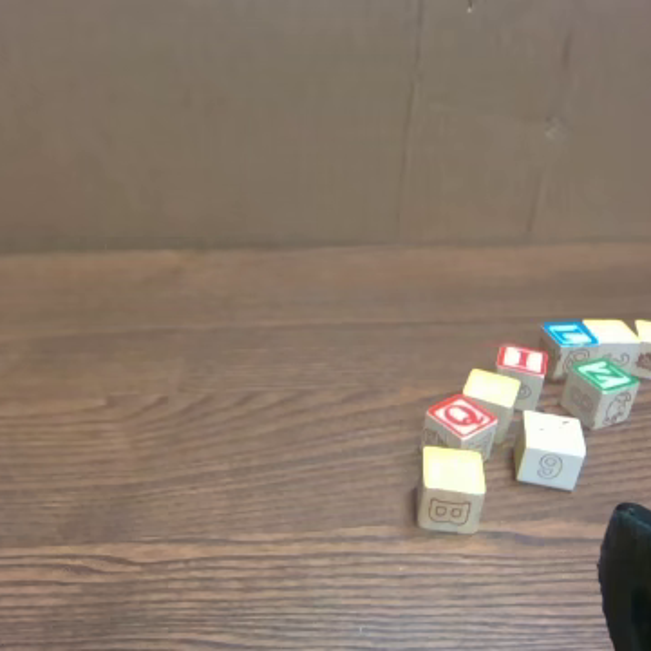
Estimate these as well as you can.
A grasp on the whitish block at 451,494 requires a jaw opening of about 3.1 centimetres.
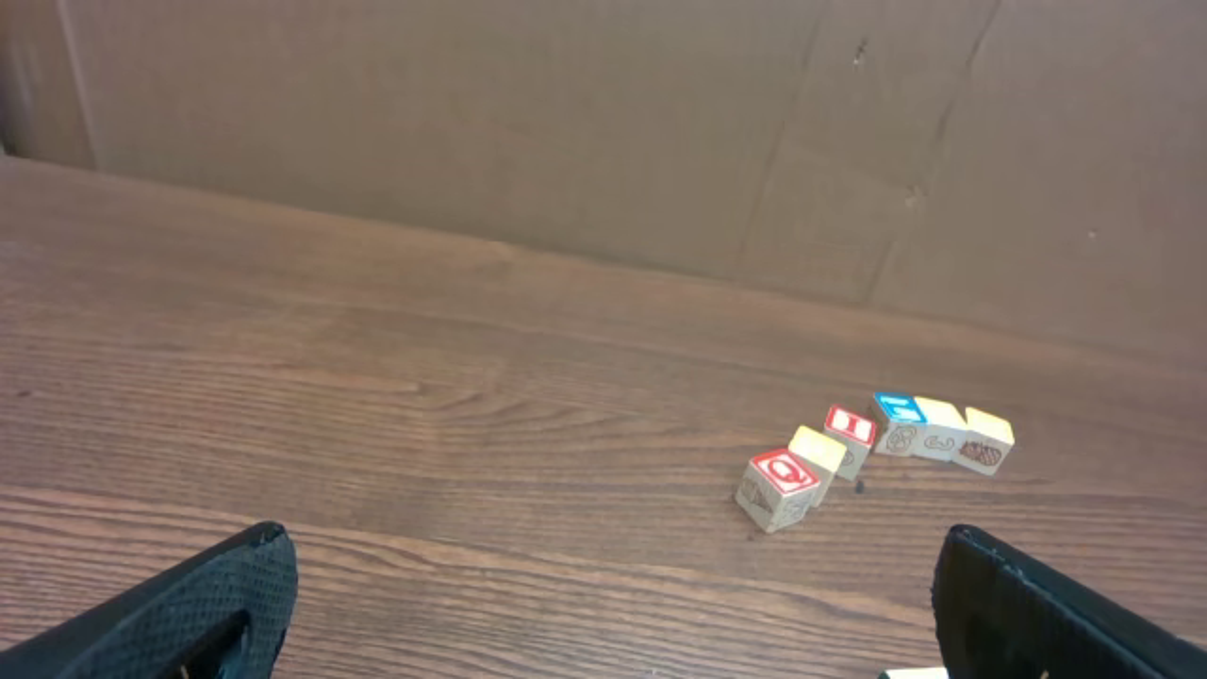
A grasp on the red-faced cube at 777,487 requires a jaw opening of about 4.0 centimetres.
